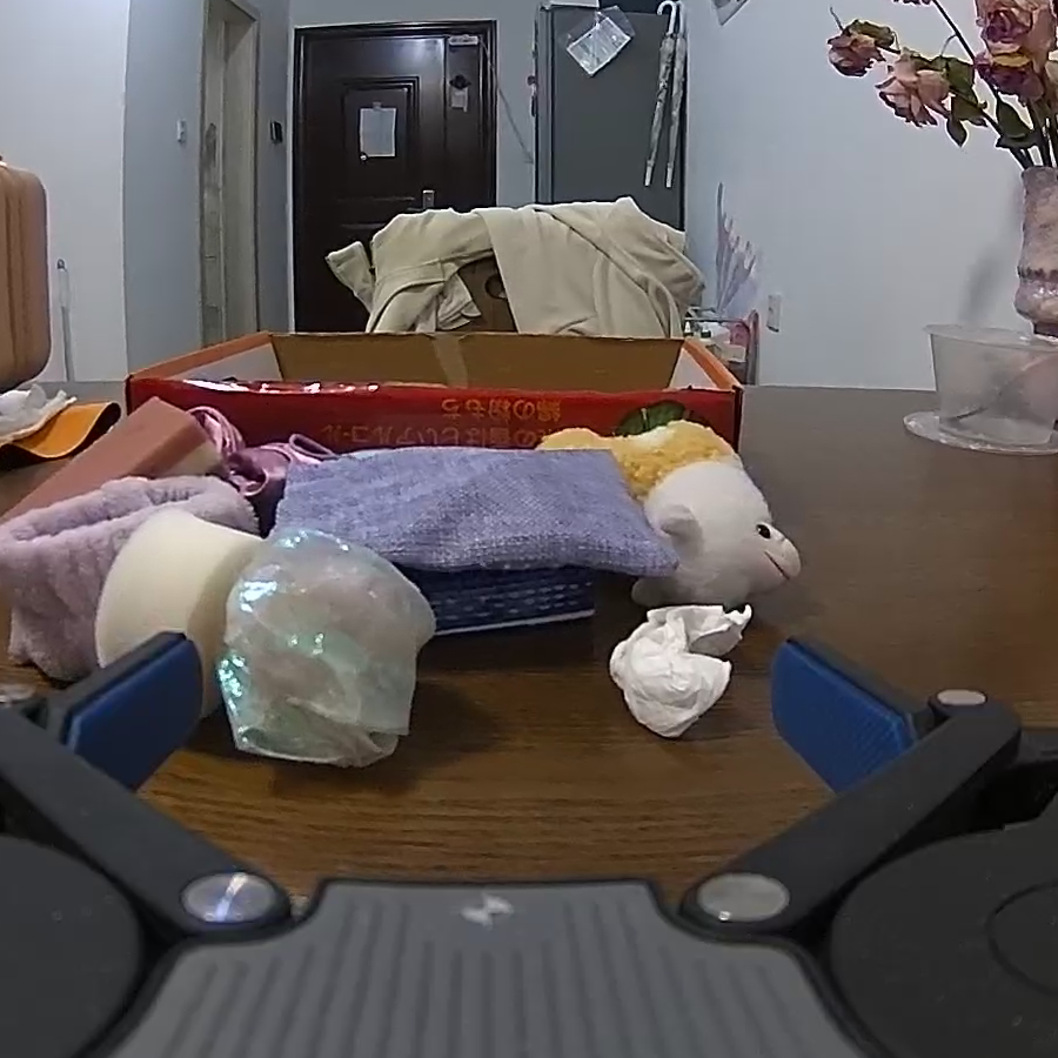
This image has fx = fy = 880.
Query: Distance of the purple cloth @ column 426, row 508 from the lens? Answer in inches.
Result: Roughly 11.5 inches from the viewpoint.
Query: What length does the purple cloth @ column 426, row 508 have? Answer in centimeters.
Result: Roughly 12.9 centimeters.
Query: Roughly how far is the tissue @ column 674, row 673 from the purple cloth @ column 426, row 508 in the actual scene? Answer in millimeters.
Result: I'd say 99 millimeters.
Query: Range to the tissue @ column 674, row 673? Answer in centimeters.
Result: The camera is 24.8 centimeters from the tissue @ column 674, row 673.
